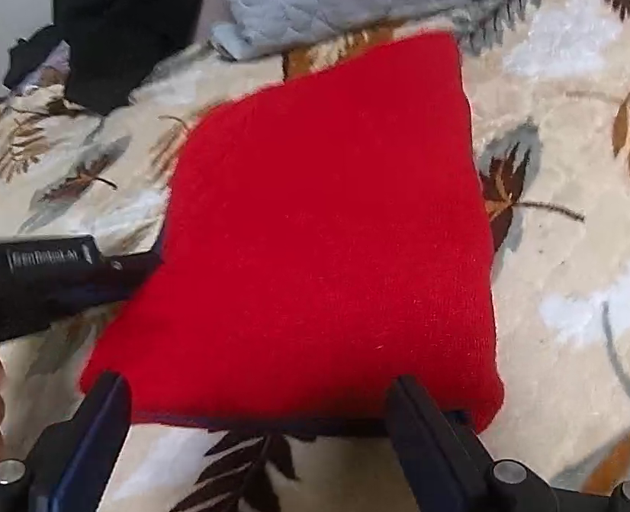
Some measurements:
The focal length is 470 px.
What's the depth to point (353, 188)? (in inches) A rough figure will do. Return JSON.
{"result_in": 9}
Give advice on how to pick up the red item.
Pinch a fold or edge of the soft fabric gently and lift slowly so it does not snag or stretch.
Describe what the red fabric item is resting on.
The red fabric item is resting on a cream cloth with a leaf pattern.
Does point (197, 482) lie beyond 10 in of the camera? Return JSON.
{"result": false}
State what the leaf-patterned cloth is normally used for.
It is normally used as a covering, such as for a bed, to give warmth and comfort.
